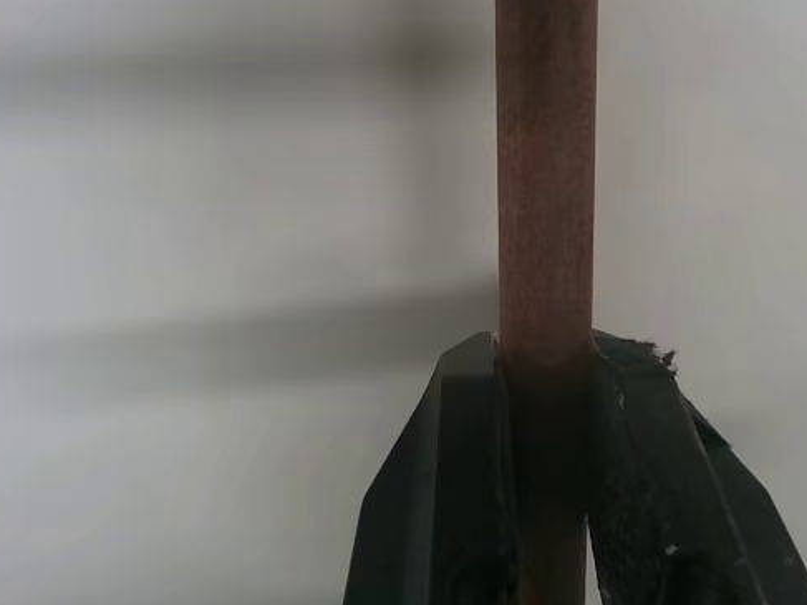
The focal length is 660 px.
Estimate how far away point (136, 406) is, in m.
0.124
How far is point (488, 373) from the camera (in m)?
0.082
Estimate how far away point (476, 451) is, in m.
0.069
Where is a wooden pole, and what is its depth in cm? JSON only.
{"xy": [546, 140], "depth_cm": 7.8}
